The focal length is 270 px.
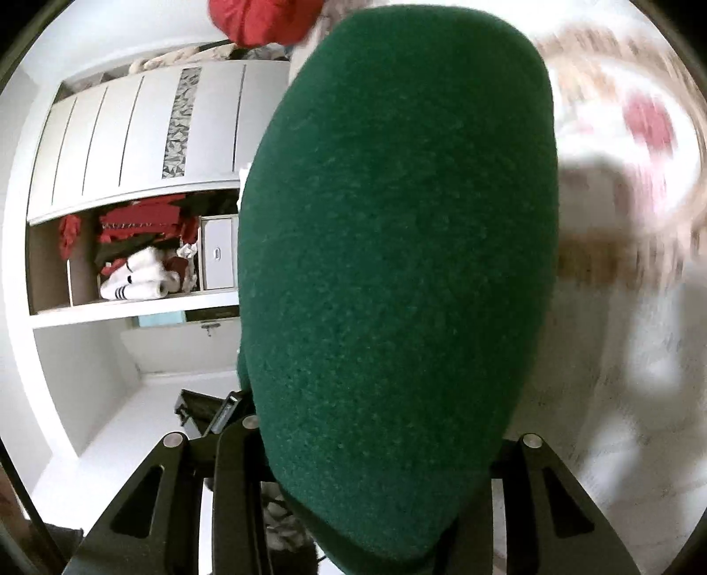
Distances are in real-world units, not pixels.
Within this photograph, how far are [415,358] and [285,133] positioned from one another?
5.7 centimetres

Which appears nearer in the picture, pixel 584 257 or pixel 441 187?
pixel 441 187

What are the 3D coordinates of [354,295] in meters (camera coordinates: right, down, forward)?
(0.000, -0.001, 0.052)

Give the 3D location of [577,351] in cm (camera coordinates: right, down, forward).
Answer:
(11.7, 2.7, 10.4)

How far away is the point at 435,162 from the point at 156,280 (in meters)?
2.149

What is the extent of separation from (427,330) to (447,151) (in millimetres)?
35

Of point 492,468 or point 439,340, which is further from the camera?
point 492,468

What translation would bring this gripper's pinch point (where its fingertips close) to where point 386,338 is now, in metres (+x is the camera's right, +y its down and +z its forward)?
(0.005, -0.029, -0.077)

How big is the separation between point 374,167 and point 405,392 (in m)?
0.045

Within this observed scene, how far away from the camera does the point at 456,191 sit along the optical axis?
4.6 cm

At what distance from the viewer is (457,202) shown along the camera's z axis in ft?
0.151

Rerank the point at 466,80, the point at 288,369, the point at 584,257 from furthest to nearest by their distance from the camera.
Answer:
the point at 584,257
the point at 288,369
the point at 466,80

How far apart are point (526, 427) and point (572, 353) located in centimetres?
6.0

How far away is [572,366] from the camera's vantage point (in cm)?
10.7

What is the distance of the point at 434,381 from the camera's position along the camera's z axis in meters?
0.051

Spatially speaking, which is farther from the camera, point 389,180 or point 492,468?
point 492,468

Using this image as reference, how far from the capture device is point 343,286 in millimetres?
53

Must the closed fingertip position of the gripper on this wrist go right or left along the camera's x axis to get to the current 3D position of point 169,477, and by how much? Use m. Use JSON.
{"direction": "left", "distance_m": 0.056}

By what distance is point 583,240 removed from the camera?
9.7 centimetres

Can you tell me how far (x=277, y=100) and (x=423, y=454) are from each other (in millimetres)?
1925

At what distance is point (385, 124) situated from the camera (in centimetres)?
4.5

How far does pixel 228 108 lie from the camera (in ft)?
4.062

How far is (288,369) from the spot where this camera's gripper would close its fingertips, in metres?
0.074

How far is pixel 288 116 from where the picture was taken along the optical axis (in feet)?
0.170

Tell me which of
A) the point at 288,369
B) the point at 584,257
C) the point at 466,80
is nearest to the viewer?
the point at 466,80

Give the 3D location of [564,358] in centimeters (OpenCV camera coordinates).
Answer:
(11.4, 3.2, 11.2)
